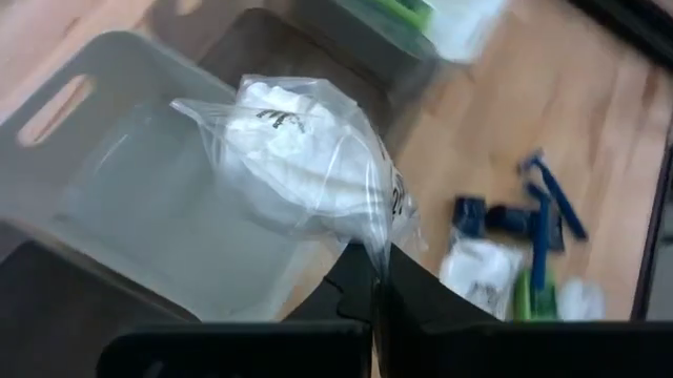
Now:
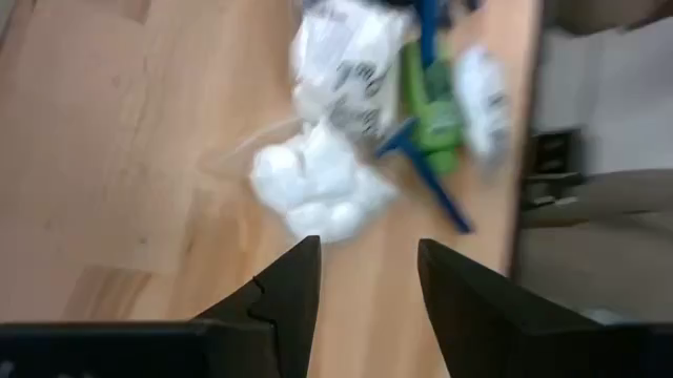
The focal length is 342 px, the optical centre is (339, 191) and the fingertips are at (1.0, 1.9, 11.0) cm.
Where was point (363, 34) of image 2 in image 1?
[490, 264]
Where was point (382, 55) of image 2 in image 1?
[502, 279]
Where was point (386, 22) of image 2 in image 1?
[509, 257]
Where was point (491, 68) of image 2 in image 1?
[591, 302]
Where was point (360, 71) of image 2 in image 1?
[485, 287]
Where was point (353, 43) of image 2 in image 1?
[483, 270]
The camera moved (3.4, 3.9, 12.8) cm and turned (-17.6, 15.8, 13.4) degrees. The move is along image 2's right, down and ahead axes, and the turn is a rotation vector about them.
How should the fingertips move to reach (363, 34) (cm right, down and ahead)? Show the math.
Same point in image 1: (490, 264)
Lens distortion: small
With the camera's turn undone = (490, 264) rotated by (17.6, -15.8, -13.4) degrees = (387, 133)
Shift in y = 133 - 34 = 99 px
Pixels from centre = 133 - 191 = -58 px
Depth = (focal length * move down - pixels from centre * move ahead) / shift = (342 * 3.9 - (-58) * 12.8) / 99 = (1333.8 - (-742.4)) / 99 = 2076.2 / 99 = 21.0 cm
Right of the camera = (x - centre x) * depth / focal length = (363 - 339) * 21.0 / 342 = 1.5 cm
Down from the camera = (y - centre y) * depth / focal length = (34 - 191) * 21.0 / 342 = -9.6 cm
Offset = (right, down, depth) - fingertips = (1.5, -9.6, 21.0) - (1.0, 1.9, 11.0) = (0.5, -11.5, 10.0) cm
If I closed now, would that point be between the fingertips? no
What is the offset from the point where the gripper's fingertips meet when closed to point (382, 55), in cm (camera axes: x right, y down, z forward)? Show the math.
Same point in image 1: (502, 279)
Lens distortion: small
With the camera's turn undone = (502, 279) rotated by (17.6, -15.8, -13.4) degrees = (398, 144)
Shift in y = 144 - 55 = 89 px
Pixels from centre = 144 - 191 = -47 px
Depth = (focal length * move down - pixels from centre * move ahead) / shift = (342 * 3.9 - (-47) * 12.8) / 89 = (1333.8 - (-601.6)) / 89 = 1935.4 / 89 = 21.7 cm
Right of the camera ≈ 2.7 cm
Down from the camera ≈ -8.8 cm
Offset = (right, down, depth) - fingertips = (2.7, -8.8, 21.7) - (1.0, 1.9, 11.0) = (1.7, -10.7, 10.7) cm
If I closed now, would that point be between the fingertips? no
